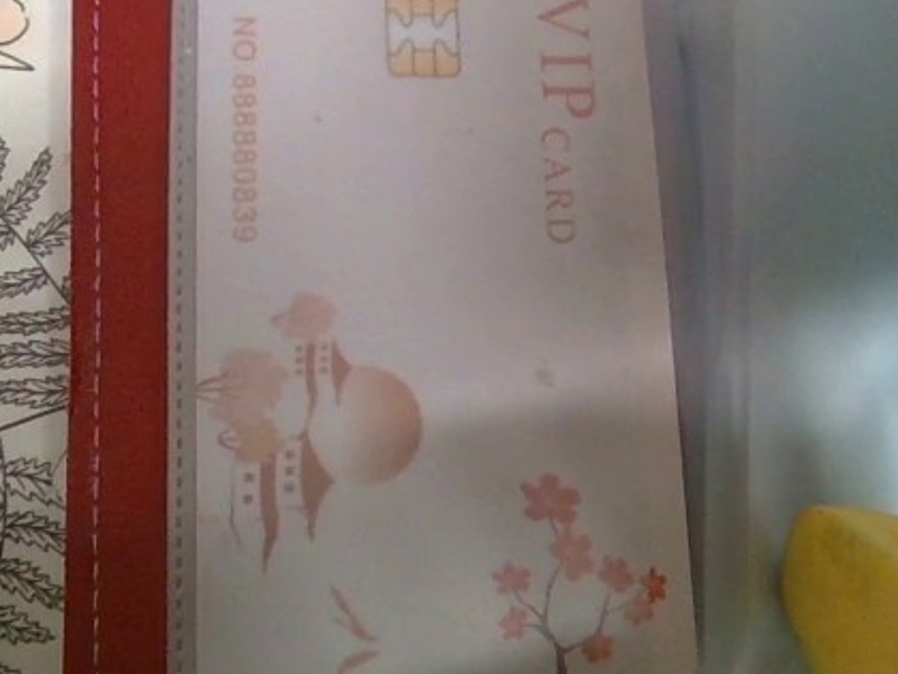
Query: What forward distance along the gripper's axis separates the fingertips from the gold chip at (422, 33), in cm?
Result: 3.3cm
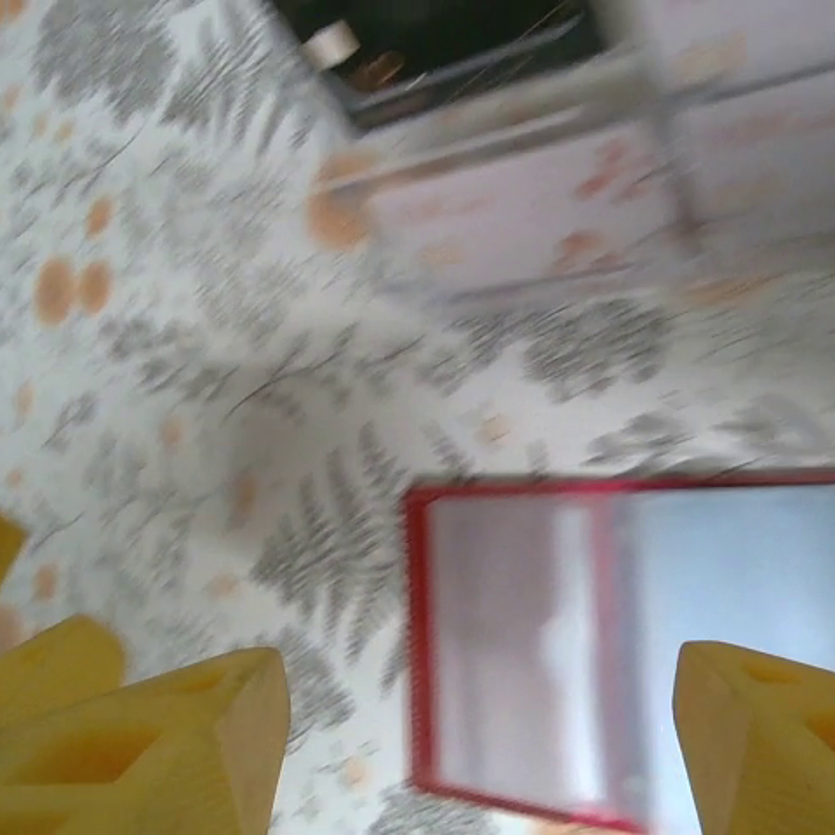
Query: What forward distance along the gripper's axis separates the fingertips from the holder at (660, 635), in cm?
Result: 8.5cm
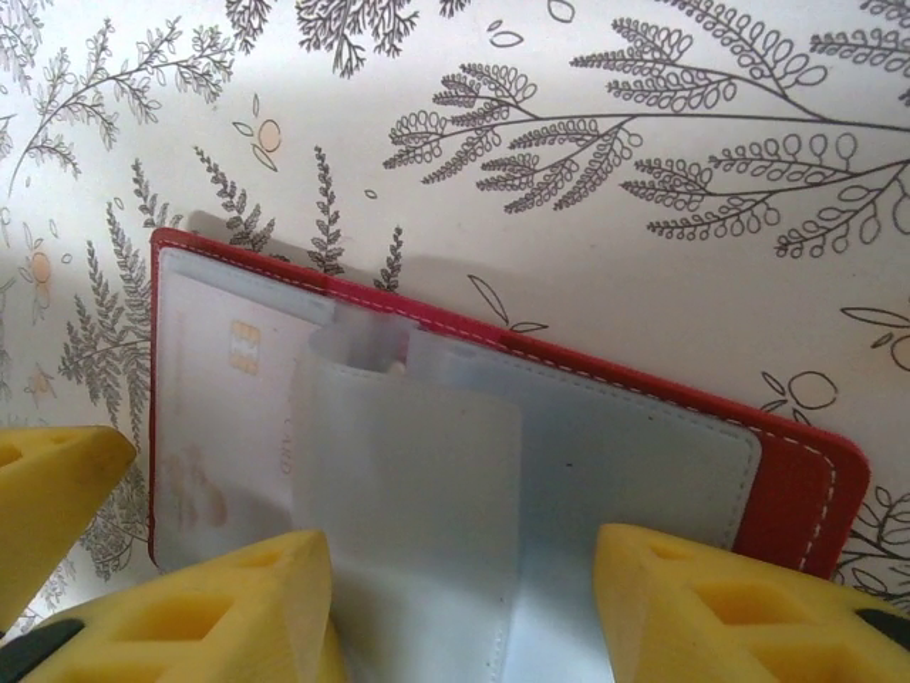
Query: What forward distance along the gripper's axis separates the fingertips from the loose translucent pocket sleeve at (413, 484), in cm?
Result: 1.8cm
